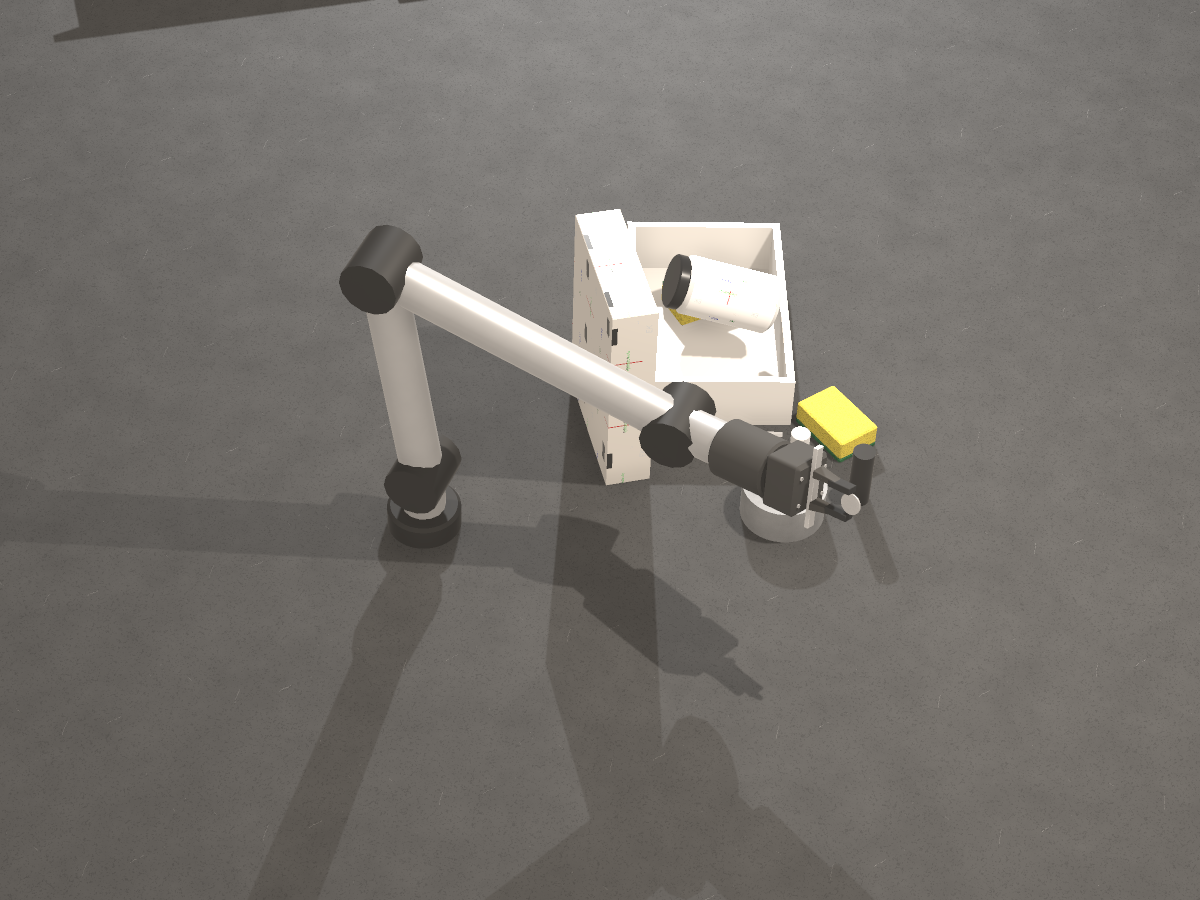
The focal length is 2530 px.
Input: i need the depth for the sponge seen at (835,423)
Roughly is fine. Say it as you would aloud.
Output: Ten feet.
Input: How distant is point (153,389) from the sponge seen at (835,423)? Roughly is fine. Say it as you would aloud.
Output: Three feet.
Input: More than 17 feet between the camera and the jar seen at (722,293)? Reply YES or NO.
Output: NO.
Input: What is the true 3D distance from the cylinder seen at (862,471) to the jar seen at (722,293)? Roughly is fine. Say it as you would aloud.
Output: One foot.
